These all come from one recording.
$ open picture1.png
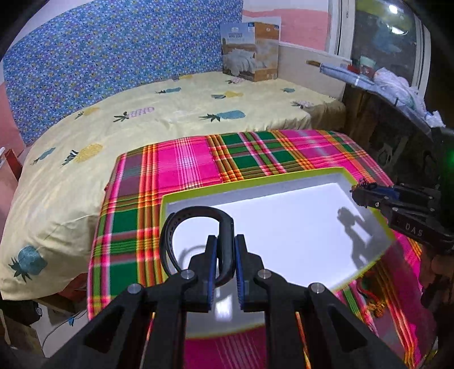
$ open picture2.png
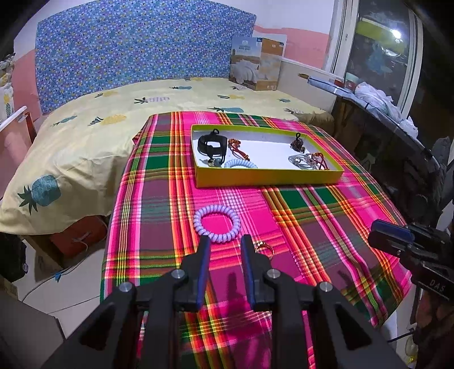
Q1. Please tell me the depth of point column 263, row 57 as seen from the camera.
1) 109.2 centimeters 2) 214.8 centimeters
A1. 1)

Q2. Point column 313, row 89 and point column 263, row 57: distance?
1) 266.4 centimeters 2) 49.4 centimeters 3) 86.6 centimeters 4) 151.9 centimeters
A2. 2)

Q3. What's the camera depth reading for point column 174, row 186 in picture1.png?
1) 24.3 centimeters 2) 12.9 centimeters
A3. 1)

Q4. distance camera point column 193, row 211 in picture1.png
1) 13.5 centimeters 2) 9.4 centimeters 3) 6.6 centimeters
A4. 1)

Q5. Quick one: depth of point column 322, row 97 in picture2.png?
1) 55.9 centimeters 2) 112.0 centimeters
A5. 2)

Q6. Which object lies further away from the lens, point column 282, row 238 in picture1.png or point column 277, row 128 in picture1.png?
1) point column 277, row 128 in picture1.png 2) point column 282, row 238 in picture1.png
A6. 1)

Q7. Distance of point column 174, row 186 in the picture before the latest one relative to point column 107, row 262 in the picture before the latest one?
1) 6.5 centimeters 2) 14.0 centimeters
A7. 2)

